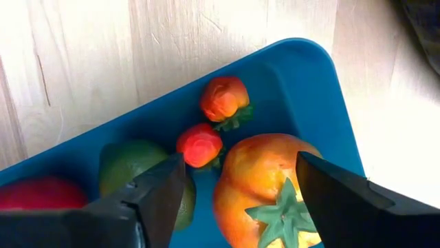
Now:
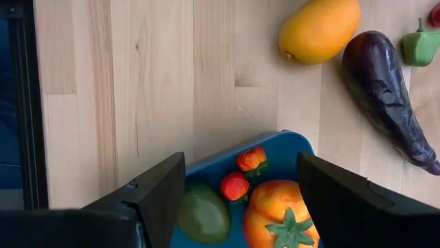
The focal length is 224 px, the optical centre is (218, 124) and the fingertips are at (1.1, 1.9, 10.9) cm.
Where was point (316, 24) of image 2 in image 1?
out of view
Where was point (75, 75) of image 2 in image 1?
out of view
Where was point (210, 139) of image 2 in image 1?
[160, 74]
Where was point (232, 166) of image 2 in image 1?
[196, 115]
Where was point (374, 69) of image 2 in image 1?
out of view
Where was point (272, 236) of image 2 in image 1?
[257, 224]
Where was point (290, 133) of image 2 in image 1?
[295, 42]
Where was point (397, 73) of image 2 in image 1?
out of view
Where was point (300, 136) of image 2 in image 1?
[313, 45]
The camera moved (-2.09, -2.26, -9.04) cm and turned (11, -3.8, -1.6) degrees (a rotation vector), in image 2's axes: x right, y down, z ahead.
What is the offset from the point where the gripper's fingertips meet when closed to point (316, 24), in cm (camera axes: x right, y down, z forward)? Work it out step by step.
Match in image 1: out of view, so can't triangulate
Depth ≈ 18.9 cm
Right of the camera ≈ 8.3 cm
Down from the camera ≈ -8.6 cm
Offset = (right, down, depth) − fingertips = (8.3, -8.6, 18.9) − (1.1, 1.9, 10.9) = (7.2, -10.5, 8.0) cm
Would closing now pinch that exact spot? no
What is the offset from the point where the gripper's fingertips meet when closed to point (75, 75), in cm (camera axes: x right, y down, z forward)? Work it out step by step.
Match in image 1: out of view, so can't triangulate
Depth ≈ 25.9 cm
Right of the camera ≈ -16.8 cm
Down from the camera ≈ -5.8 cm
Offset = (right, down, depth) − fingertips = (-16.8, -5.8, 25.9) − (1.1, 1.9, 10.9) = (-17.9, -7.7, 15.0) cm
Would closing now pinch that exact spot? no
